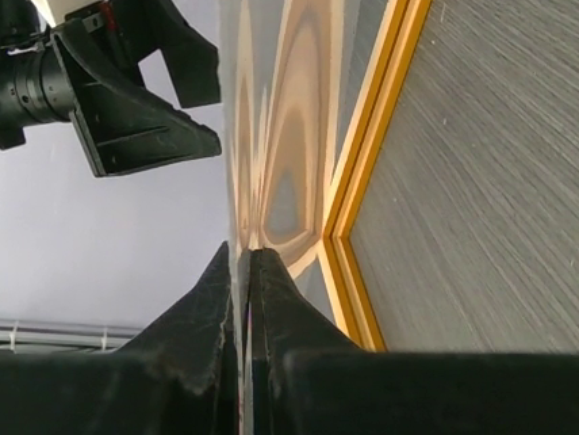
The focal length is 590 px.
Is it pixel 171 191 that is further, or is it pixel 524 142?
pixel 171 191

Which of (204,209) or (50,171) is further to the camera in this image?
(204,209)

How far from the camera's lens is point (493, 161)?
0.920 ft

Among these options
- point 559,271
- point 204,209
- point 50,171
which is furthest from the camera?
point 204,209

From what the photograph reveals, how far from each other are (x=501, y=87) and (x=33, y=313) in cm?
78.7

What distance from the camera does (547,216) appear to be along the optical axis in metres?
0.24

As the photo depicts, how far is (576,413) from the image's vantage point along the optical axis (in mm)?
33

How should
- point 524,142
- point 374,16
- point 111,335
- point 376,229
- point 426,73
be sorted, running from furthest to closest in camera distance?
1. point 111,335
2. point 374,16
3. point 376,229
4. point 426,73
5. point 524,142

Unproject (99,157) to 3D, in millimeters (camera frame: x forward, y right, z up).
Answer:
(369, -123, 38)

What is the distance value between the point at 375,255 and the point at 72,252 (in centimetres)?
54.6

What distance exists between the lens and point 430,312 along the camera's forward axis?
32.5 centimetres

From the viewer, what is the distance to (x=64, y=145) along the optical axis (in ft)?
2.34

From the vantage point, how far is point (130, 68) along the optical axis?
0.43 m

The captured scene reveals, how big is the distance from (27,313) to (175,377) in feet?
3.01

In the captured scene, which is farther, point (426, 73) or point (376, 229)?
point (376, 229)

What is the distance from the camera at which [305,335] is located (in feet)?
0.29

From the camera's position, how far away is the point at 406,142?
0.37 m

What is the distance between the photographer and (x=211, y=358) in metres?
0.07

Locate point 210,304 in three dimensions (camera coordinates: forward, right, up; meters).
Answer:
(0.101, -0.014, -0.015)

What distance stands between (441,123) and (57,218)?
0.60 metres

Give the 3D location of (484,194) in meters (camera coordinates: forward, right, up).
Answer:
(0.285, 0.093, 0.011)

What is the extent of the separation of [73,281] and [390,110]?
0.61m

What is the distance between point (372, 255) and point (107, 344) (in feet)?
1.97
